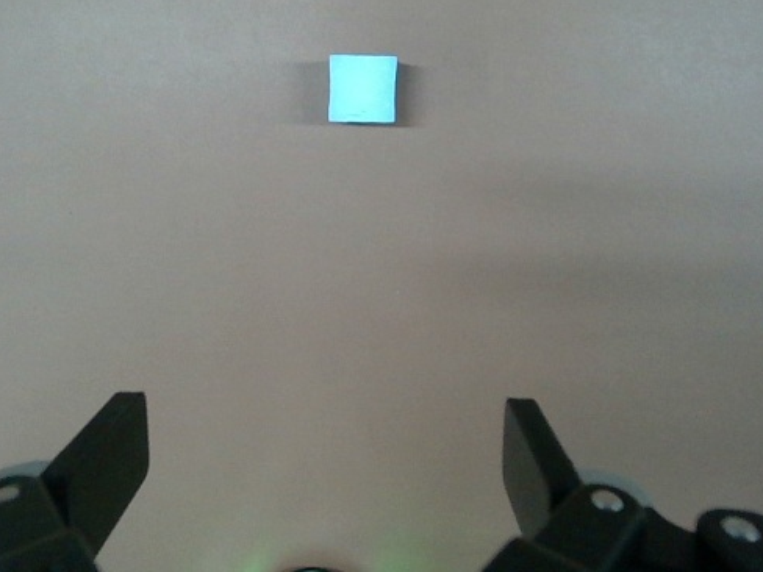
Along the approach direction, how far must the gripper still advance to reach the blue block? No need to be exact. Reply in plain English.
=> 15 inches forward.
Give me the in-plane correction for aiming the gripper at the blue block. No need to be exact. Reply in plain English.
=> I'd say 0 inches right and 5 inches up.
